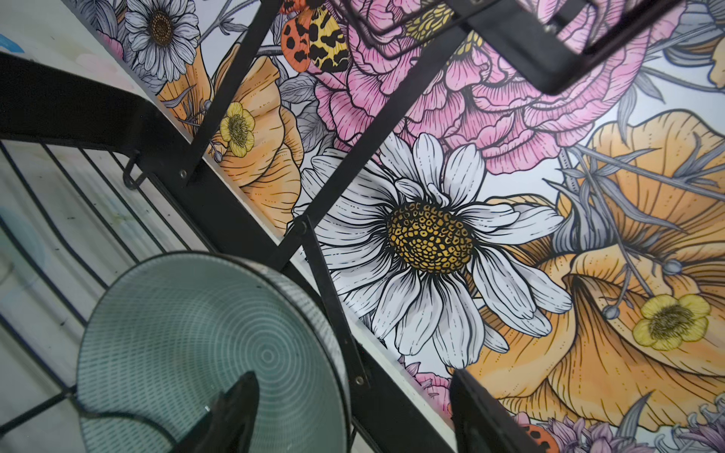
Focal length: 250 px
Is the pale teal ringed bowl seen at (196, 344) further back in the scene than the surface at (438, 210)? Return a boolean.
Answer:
False
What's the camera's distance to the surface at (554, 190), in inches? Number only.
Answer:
10.4
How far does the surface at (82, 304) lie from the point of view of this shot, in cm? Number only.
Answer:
14.1
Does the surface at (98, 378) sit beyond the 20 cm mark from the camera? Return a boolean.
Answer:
False
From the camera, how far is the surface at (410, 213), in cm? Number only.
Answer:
30.7
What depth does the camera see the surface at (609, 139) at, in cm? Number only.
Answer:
24.3
